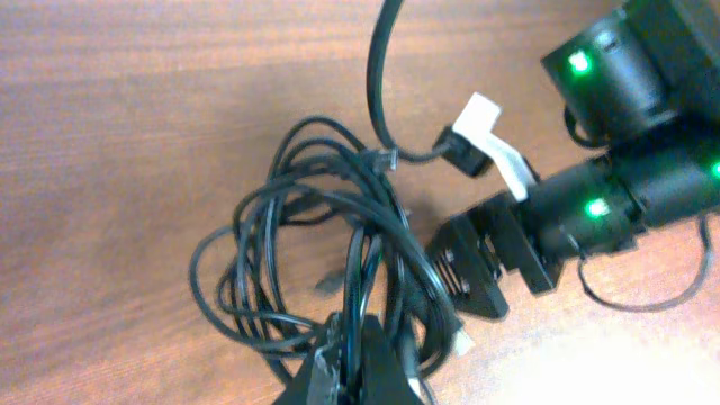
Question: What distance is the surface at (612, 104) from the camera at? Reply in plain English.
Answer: As far as I can tell, the surface at (612, 104) is 19.4 cm from the camera.

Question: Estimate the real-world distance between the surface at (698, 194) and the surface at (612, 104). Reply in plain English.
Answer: In the real scene, the surface at (698, 194) and the surface at (612, 104) are separated by 6.6 cm, point to point.

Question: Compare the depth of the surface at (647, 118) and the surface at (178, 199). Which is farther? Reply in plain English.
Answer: Ranking the surface at (647, 118) and the surface at (178, 199) by depth, the farther comes out as the surface at (178, 199).

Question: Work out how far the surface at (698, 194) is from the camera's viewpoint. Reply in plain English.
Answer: From the viewpoint of this photo, the surface at (698, 194) is 19.3 cm away.

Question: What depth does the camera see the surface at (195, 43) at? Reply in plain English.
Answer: The distance from the camera to the surface at (195, 43) is 42.2 cm.

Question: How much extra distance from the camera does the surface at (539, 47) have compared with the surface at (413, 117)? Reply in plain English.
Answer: The difference in camera distance, the surface at (539, 47) minus the surface at (413, 117), is 14.1 cm.

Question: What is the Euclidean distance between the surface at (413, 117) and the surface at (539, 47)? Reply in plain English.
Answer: Measured point to point, the surface at (413, 117) and the surface at (539, 47) are 30.1 cm apart.

